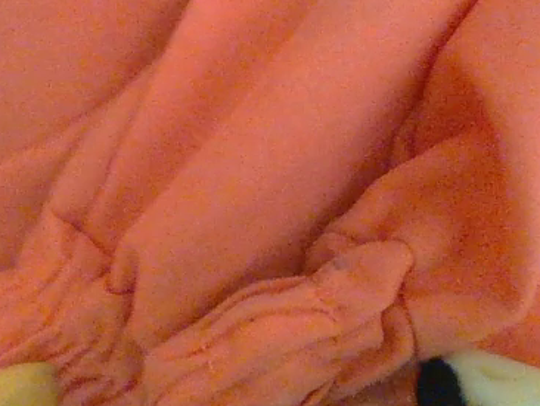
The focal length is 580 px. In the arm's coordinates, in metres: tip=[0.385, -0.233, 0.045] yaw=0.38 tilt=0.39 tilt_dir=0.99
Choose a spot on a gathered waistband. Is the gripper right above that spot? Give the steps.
Gathered waistband: pixel (250, 346)
Spot straight below the gripper: (234, 375)
Offset right in the picture ≈ 0.002 m
Offset up in the picture ≈ 0.007 m
Picture right, in the arm's axes = (cos(yaw), sin(yaw)) = (cos(0.38), sin(0.38)) = (0.929, 0.371)
Picture up, in the arm's axes = (-sin(yaw), cos(yaw)) = (-0.371, 0.929)
Move = offset right * picture right + offset up * picture up = 0.002 * (0.929, 0.371) + 0.007 * (-0.371, 0.929) = (-0.001, 0.007) m
Goal = tip + move = (0.385, -0.233) + (-0.001, 0.007) = (0.384, -0.226) m
Length of the move = sqrt((-0.001)^2 + 0.007^2) = 0.007 m
Lined up (within 0.02 m)? 0.007 < 0.02, so yes
